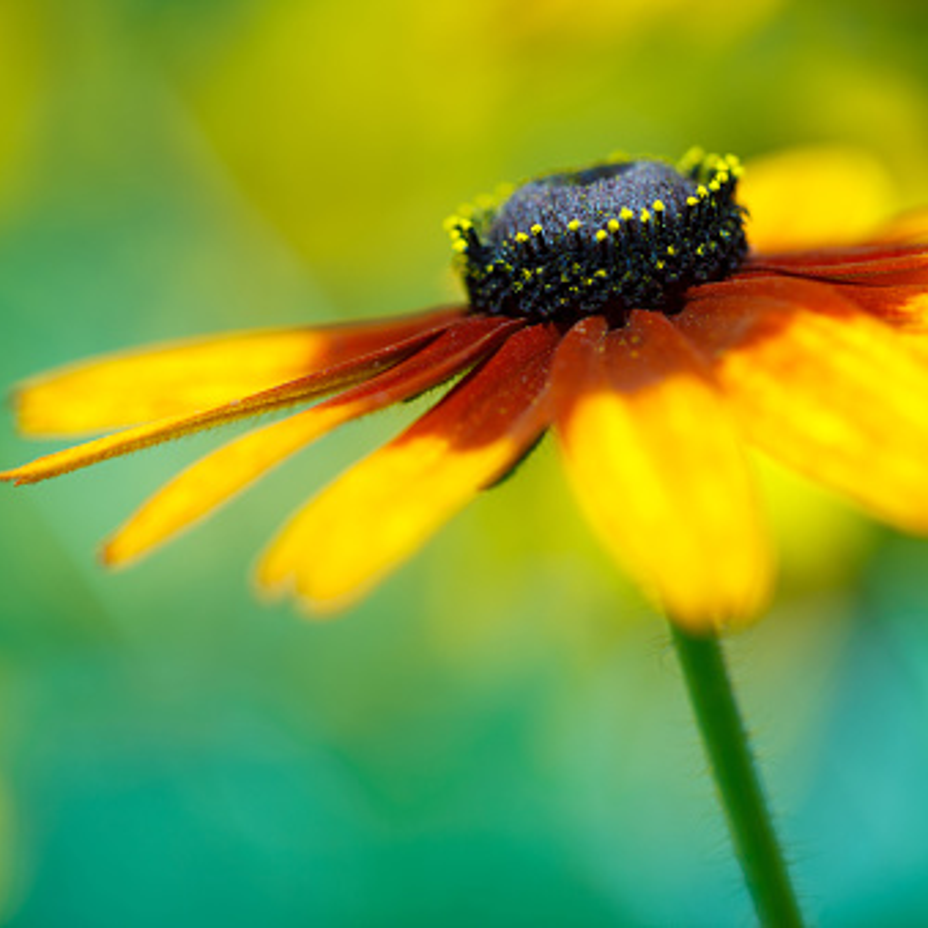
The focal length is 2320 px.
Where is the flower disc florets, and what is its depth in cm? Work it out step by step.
Pixel: (603, 239)
Endpoints: (461, 266), (740, 212)
Apparent span = sqrt((740 - 461)^2 + (266 - 212)^2) = 284 px
Actual span: about 1.8 cm
Distance from the camera = focal length * actual span / apparent span = 2320 * 1.8 / 284 = 14.7 cm
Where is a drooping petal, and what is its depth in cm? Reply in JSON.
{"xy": [217, 417], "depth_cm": 13.3}
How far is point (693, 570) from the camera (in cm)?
11.1
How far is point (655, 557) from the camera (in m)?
0.112
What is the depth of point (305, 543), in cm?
11.9
